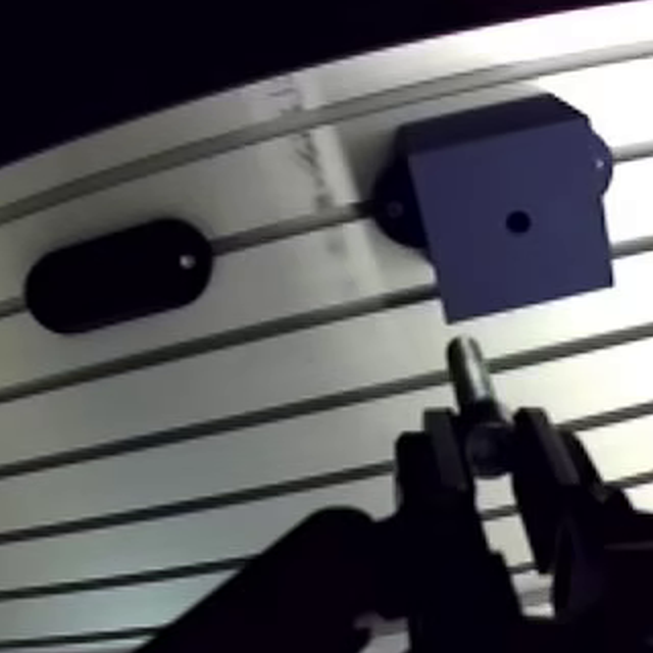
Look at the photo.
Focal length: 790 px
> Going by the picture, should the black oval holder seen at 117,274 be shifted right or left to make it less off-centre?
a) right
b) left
a
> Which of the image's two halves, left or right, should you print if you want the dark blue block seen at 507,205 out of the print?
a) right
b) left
b
